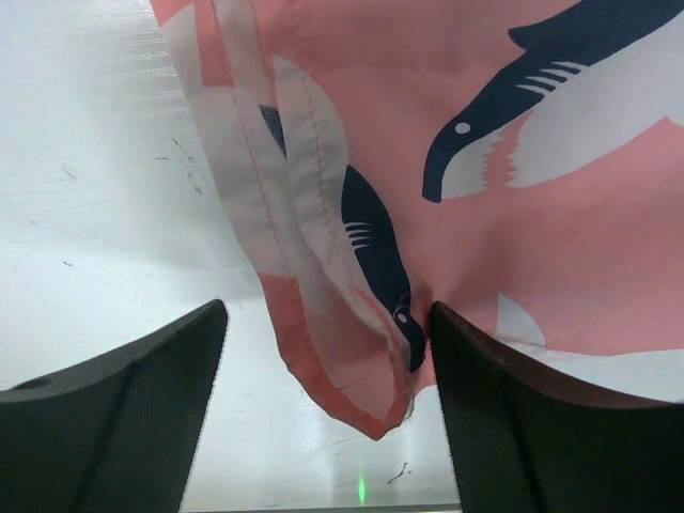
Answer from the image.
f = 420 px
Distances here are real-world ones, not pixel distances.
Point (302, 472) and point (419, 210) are 23.8 centimetres apart.
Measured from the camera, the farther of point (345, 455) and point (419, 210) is point (345, 455).
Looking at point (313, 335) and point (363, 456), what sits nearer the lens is point (313, 335).
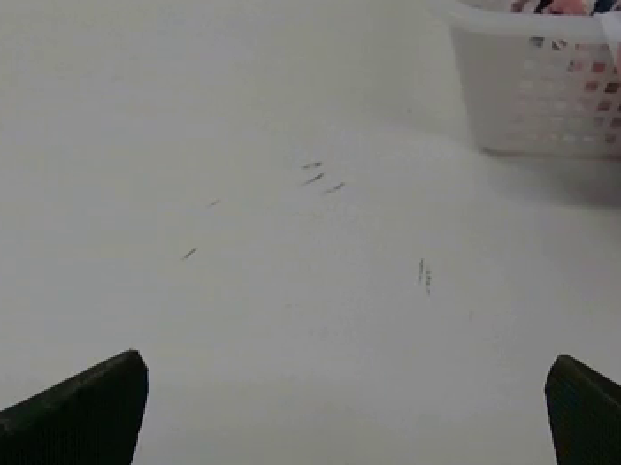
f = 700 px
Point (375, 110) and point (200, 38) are 13.4 centimetres apart.
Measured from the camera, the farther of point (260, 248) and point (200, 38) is point (200, 38).
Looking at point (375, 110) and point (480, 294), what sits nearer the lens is point (480, 294).
